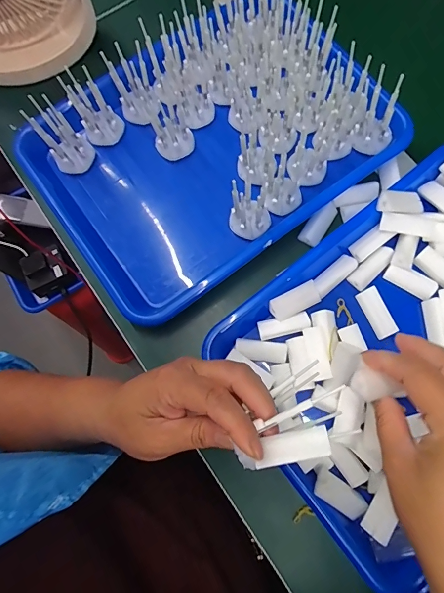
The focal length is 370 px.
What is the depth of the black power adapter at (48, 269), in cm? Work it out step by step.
Endpoints: (24, 280), (70, 262)
Actual span: about 9.1 cm
Apparent span = sqrt((70 - 24)^2 + (280 - 262)^2) = 49 px
Depth = focal length * actual span / apparent span = 370 * 9.1 / 49 = 68.7 cm
